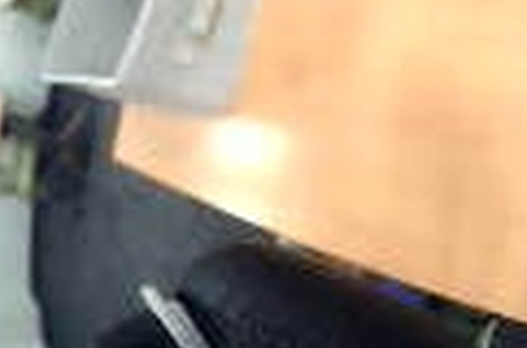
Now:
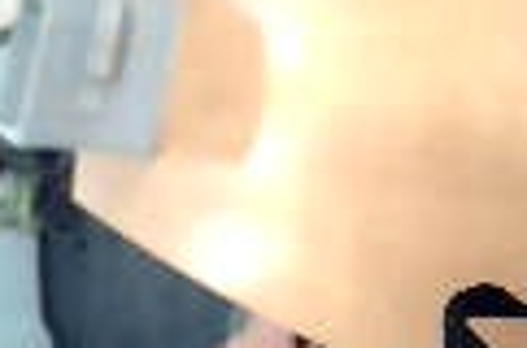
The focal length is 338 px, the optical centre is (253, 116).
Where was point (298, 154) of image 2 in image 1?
[373, 118]
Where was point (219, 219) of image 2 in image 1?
[292, 173]
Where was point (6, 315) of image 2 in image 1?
out of view
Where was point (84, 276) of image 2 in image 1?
[82, 244]
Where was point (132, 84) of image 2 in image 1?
[219, 46]
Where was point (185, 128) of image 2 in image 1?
[258, 92]
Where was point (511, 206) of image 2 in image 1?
out of view
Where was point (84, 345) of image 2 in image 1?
[74, 315]
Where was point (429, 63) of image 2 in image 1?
[486, 53]
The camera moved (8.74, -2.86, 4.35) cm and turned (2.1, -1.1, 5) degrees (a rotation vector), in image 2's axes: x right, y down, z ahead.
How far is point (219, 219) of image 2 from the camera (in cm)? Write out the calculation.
Same point in image 1: (292, 173)
Lens distortion: small
Corrected for the turn = (292, 173) rotated by (-2.1, 1.1, -5) degrees = (304, 182)
Disparity in x = 304 − 219 = 85 px
Pixels from centre = 304 − 253 = 51 px
Depth = (focal length × move right − pixels from centre × move ahead) ÷ disparity = (338 × 8.74 − 51 × 4.35) ÷ 85 = (2954.12 − 221.85) ÷ 85 = 2732.27 ÷ 85 = 32.1 cm
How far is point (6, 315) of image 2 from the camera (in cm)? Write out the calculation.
Same point in image 1: out of view, so can't triangulate
Depth ≈ 223.0 cm
